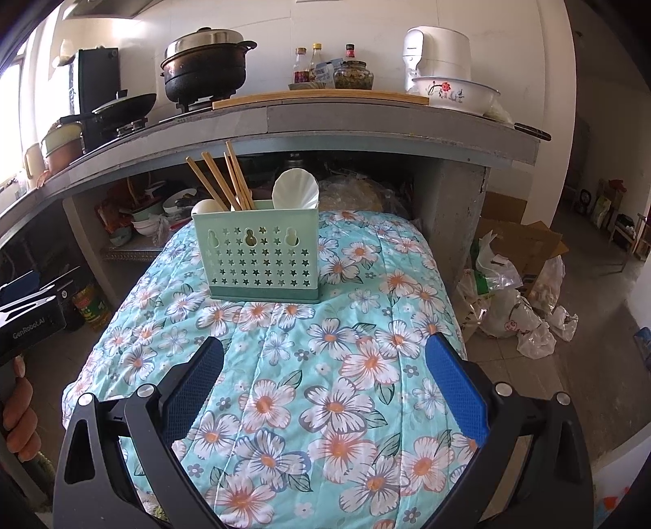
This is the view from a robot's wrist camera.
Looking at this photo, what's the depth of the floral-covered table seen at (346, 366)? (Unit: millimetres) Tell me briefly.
The distance between the lens and the floral-covered table seen at (346, 366) is 290 mm.
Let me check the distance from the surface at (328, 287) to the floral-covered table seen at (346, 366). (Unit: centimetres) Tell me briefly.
The distance from the surface at (328, 287) to the floral-covered table seen at (346, 366) is 15 cm.
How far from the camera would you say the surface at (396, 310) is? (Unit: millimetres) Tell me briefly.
Along the camera's viewing axis, the surface at (396, 310) is 350 mm out.
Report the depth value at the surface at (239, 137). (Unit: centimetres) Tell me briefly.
Seen from the camera, the surface at (239, 137) lies at a depth of 45 cm.
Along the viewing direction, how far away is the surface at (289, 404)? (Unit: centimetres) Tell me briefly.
The range from the camera to the surface at (289, 404) is 25 cm.
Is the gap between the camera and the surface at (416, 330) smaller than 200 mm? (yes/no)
No
